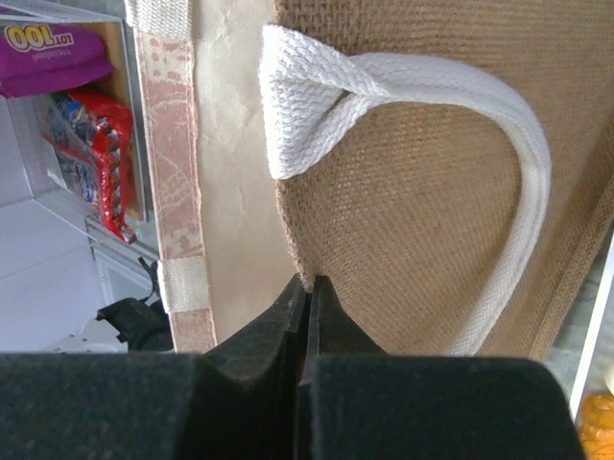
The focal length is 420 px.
the grocery bag at <413, 192> camera distance (mm):
145
3D distance between point <119, 180> and point <242, 196> (mm):
342
point <184, 344> camera range (mm):
325
depth reading for point <242, 196> (mm):
305
point <410, 109>-point <119, 180> closer to camera:
point <410, 109>
distance from camera to point <361, 196> (mm):
134
distance camera to point <425, 140> (mm):
139
